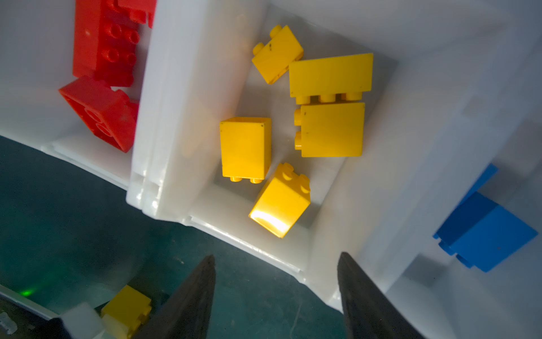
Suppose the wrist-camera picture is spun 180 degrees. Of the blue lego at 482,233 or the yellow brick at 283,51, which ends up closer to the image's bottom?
The yellow brick.

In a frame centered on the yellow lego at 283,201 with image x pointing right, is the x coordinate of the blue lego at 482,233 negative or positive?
Positive.

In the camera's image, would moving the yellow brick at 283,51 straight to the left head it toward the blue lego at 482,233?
No.

